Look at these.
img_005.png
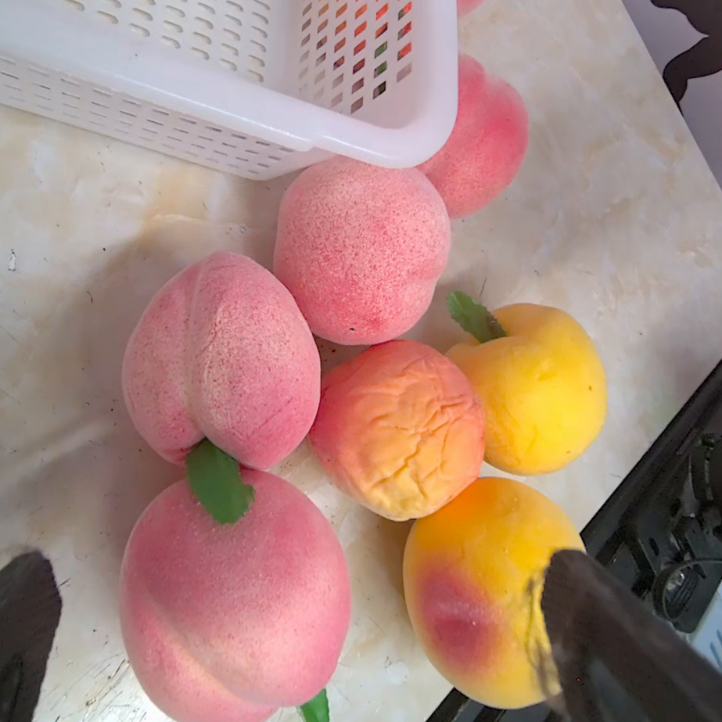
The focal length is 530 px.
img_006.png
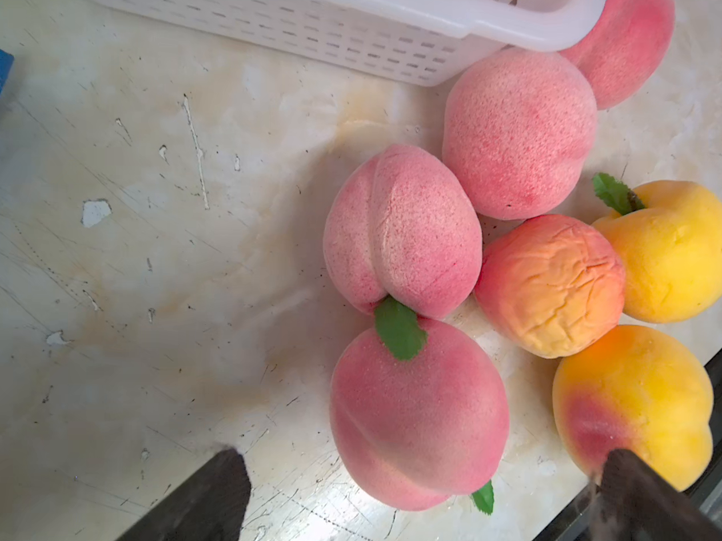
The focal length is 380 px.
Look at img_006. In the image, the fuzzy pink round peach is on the right.
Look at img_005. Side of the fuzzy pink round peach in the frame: left.
